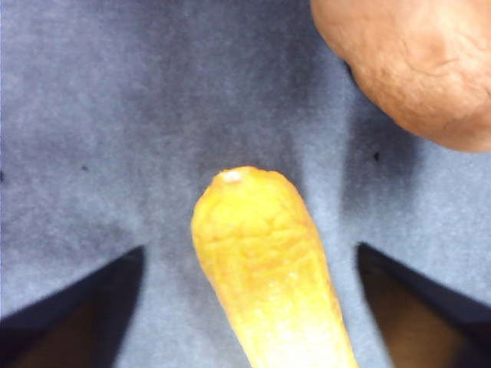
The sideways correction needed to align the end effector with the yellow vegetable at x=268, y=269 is 0.6cm right.
